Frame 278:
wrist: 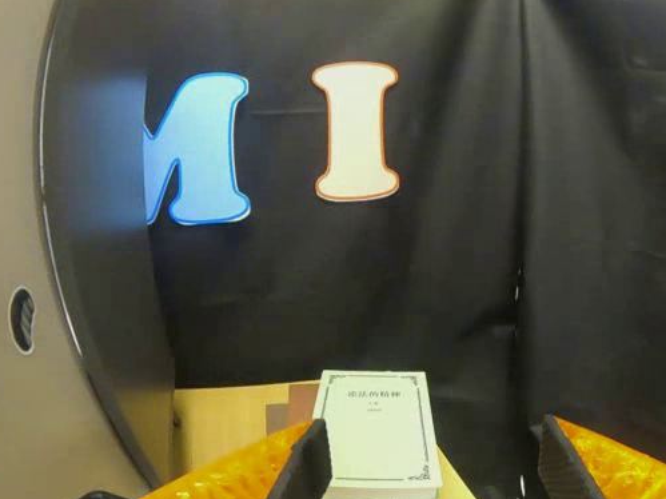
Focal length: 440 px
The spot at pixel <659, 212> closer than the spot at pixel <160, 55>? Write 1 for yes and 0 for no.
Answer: 1
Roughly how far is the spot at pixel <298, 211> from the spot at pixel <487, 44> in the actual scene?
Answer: The spot at pixel <298, 211> and the spot at pixel <487, 44> are 0.557 m apart.
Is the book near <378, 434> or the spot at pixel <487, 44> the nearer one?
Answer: Between the spot at pixel <487, 44> and the book near <378, 434>, the nearer to the camera turns out to be the book near <378, 434>.
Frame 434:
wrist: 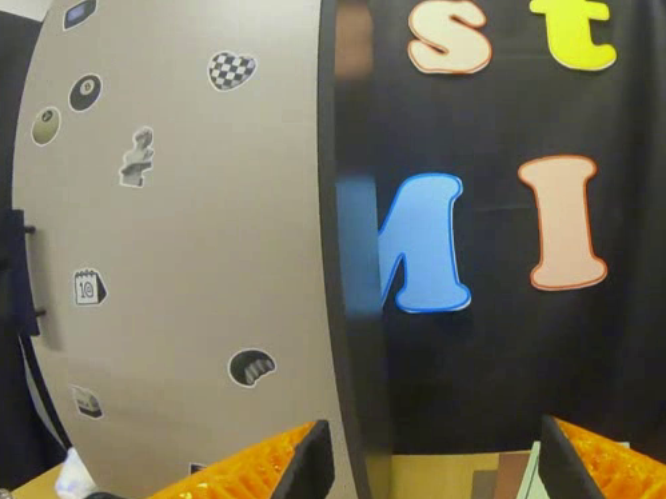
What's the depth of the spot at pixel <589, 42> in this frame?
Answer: The spot at pixel <589, 42> is at a depth of 0.766 m.
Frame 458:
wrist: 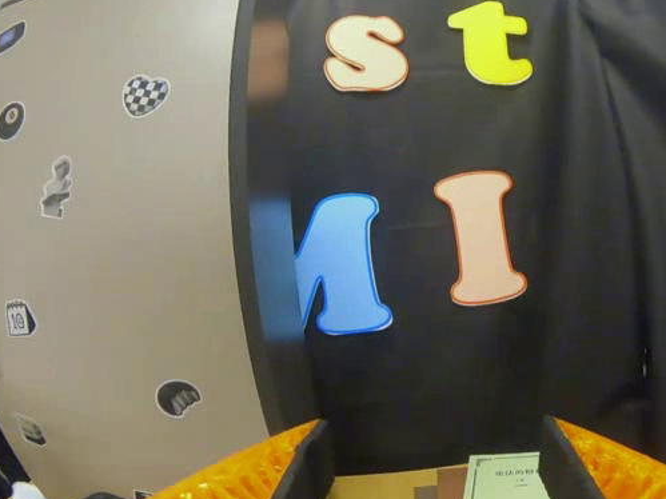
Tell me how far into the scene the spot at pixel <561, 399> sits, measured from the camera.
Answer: The depth of the spot at pixel <561, 399> is 0.771 m.
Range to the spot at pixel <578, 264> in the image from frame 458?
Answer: The range from the camera to the spot at pixel <578, 264> in the image from frame 458 is 0.785 m.
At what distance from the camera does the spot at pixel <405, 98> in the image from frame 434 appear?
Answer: From the look of it, the spot at pixel <405, 98> in the image from frame 434 is 0.814 m from the camera.
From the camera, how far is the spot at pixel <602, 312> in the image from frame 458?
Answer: The spot at pixel <602, 312> in the image from frame 458 sits 0.744 m from the camera.
